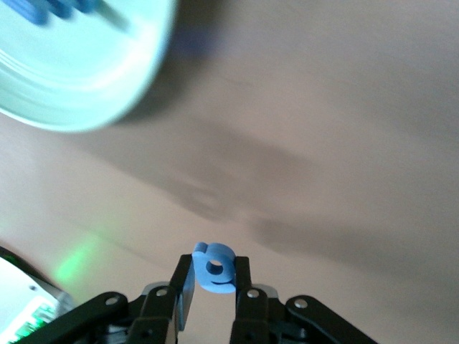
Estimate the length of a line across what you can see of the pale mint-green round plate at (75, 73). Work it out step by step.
True span ≈ 5.8 cm
Edge pixels: (88, 14), (88, 130)
Span in pixels = 130 − 14 = 116 px
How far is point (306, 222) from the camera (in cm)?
18.2
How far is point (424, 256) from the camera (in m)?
0.167
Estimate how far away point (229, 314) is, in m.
0.302
